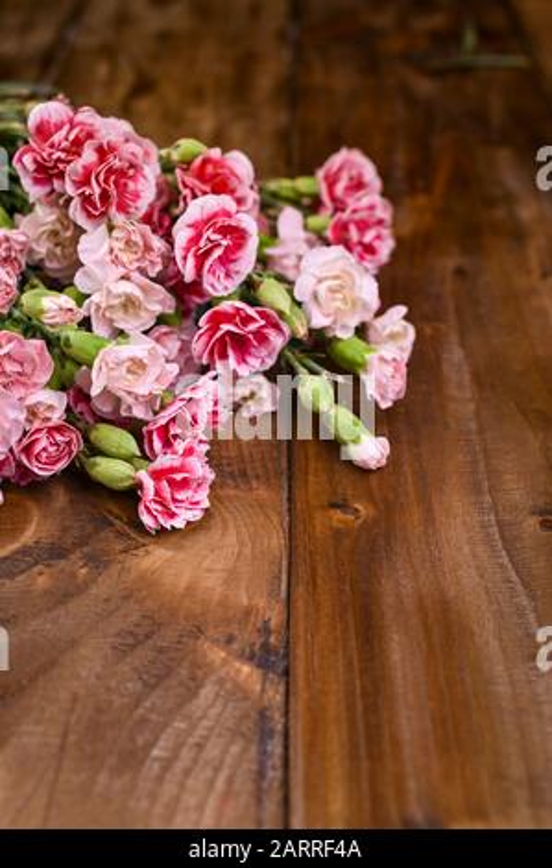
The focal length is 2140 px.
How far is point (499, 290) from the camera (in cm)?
116.6
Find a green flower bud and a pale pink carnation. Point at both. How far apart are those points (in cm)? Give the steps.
Green flower bud: at (109, 471), depth ≈ 92.9 cm
Pale pink carnation: at (215, 244), depth ≈ 96.4 cm
Difference in the image plane ≈ 11.1 cm
Depth difference = 96.4 - 92.9 = 3.5 cm
Straight-line distance = sqrt(difference in the image plane^2 + depth difference^2) = sqrt(11.1^2 + 3.5^2) = 11.6 cm
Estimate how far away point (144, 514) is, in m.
0.909
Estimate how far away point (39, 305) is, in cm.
93.9
